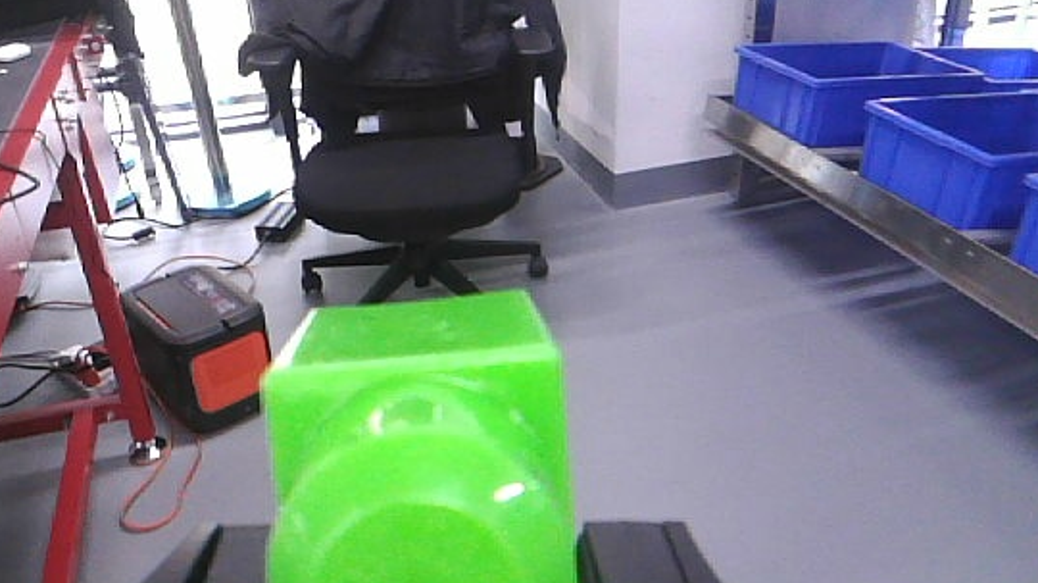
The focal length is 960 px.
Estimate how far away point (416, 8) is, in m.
2.198
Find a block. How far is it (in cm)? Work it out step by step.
Location: (420, 455)
Endpoints: (267, 569), (575, 549)
Apparent size = sqrt((575 - 267)^2 + (569 - 549)^2) = 309 px
Actual size ≈ 2.9 cm
Depth = focal length * actual size / apparent size = 960 * 2.9 / 309 = 9.0 cm
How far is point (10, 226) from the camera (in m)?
1.194
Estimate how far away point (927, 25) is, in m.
2.739
